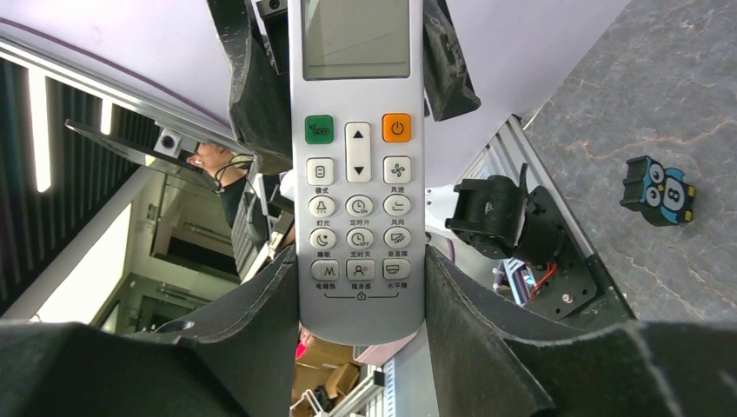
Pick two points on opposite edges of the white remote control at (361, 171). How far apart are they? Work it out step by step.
True size ≈ 4.4 cm
Endpoints: (296, 173), (423, 170)
Apparent size = √((423 − 296)² + (173 − 170)²) = 127 px
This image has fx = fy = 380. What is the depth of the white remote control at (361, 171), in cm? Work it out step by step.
Distance = focal length × true size ÷ apparent size = 380 × 4.4 ÷ 127 = 13.2 cm
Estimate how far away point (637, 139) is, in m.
0.434
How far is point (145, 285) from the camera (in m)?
4.610
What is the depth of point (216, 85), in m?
0.698
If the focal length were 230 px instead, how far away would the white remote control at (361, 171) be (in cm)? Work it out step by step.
Distance = focal length × true size ÷ apparent size = 230 × 4.4 ÷ 127 = 8.0 cm
